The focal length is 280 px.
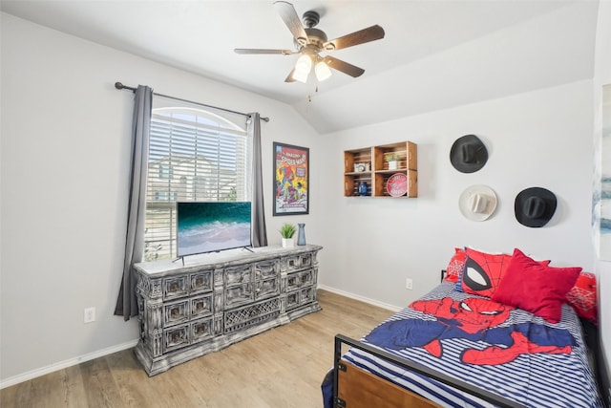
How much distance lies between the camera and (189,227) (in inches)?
103

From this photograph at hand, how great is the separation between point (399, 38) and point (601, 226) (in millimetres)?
1904

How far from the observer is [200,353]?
2432mm

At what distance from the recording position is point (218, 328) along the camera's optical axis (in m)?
2.59

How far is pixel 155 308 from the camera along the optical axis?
2.24m

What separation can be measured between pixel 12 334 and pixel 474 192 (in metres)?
4.15

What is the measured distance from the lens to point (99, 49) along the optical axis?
2432mm

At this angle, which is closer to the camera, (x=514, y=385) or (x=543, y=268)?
(x=514, y=385)

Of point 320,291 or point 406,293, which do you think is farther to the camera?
point 320,291

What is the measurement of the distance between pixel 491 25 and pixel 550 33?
45cm

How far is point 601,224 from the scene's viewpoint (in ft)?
3.65

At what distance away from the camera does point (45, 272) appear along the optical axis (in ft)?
7.20

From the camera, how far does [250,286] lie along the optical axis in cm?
283

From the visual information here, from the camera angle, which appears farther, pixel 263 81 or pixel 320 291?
pixel 320 291

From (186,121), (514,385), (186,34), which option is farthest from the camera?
(186,121)

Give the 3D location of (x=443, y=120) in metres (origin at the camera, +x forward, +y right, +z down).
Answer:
(3.12, 1.54, -0.93)

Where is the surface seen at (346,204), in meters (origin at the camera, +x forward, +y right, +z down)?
(4.07, 0.59, 0.00)

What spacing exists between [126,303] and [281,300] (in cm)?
147

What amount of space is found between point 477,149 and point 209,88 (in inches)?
116

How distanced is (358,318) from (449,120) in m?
2.45

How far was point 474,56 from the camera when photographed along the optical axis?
2434 millimetres

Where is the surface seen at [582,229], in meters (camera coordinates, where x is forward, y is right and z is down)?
(2.34, 2.32, 0.22)

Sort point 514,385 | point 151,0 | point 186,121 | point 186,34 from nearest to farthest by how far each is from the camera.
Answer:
point 514,385
point 151,0
point 186,34
point 186,121
